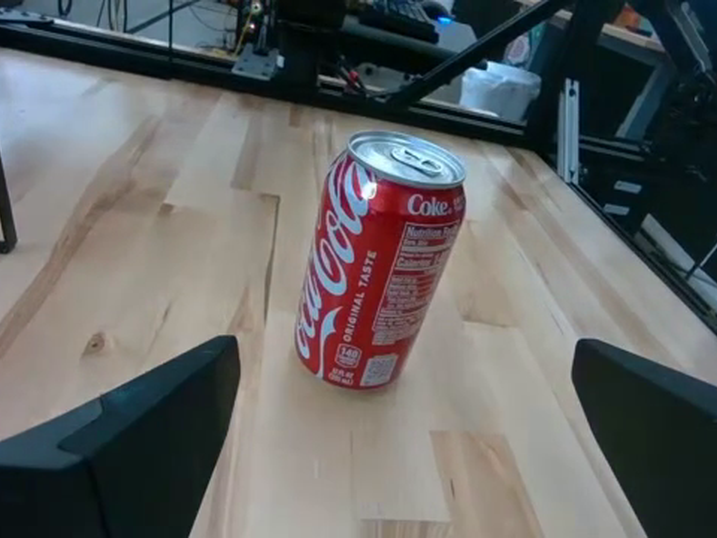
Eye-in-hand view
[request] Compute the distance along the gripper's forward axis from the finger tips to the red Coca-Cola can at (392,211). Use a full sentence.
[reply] Along the gripper's pointing direction, the red Coca-Cola can at (392,211) lies ahead of the fingertips by 10.0 cm.
